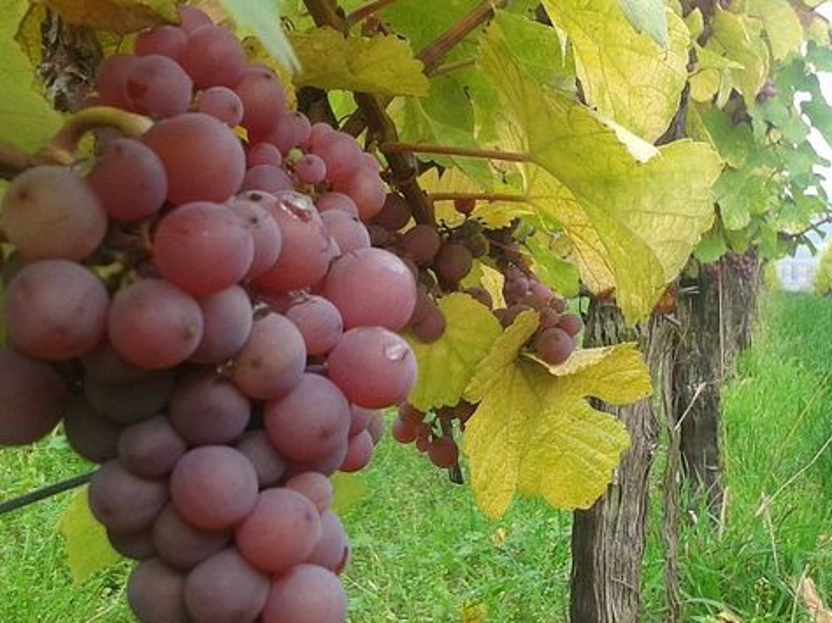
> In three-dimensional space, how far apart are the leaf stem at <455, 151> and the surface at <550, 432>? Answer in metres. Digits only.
0.139
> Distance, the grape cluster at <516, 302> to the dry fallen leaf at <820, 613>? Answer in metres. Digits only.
1.188
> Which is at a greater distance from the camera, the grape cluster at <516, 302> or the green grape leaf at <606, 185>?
grape cluster
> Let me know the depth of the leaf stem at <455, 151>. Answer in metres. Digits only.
0.585
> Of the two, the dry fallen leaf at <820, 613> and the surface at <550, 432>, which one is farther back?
dry fallen leaf at <820, 613>
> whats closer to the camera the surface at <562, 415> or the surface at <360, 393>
surface at <360, 393>
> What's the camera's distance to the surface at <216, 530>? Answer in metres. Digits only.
0.406
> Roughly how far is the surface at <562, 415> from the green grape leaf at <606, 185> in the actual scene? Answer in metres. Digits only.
0.128
